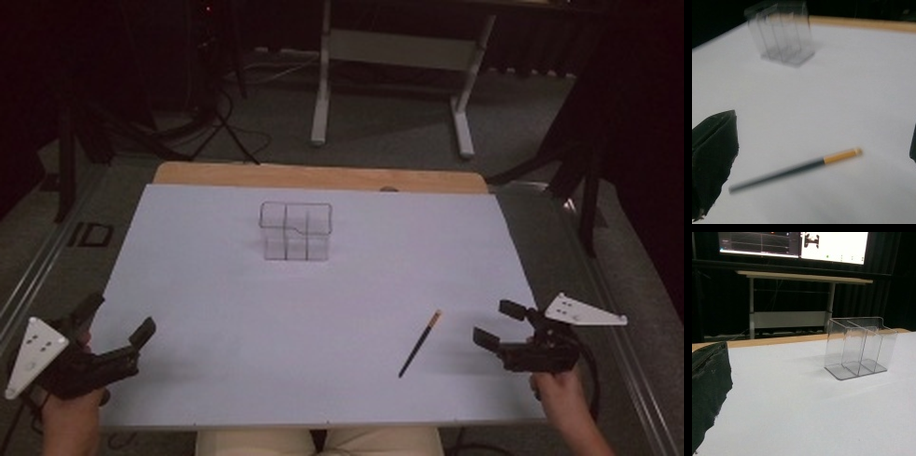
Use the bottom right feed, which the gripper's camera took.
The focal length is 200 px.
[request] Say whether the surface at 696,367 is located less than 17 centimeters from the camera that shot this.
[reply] Yep
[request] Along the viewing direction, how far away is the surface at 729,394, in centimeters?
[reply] Approx. 30.6 centimeters
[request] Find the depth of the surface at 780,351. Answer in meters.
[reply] Approx. 0.475 meters
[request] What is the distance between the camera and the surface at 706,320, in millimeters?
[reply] Approx. 1996 millimeters
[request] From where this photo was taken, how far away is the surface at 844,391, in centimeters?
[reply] Approx. 33.8 centimeters
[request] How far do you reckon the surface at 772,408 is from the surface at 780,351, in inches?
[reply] Approx. 8.0 inches
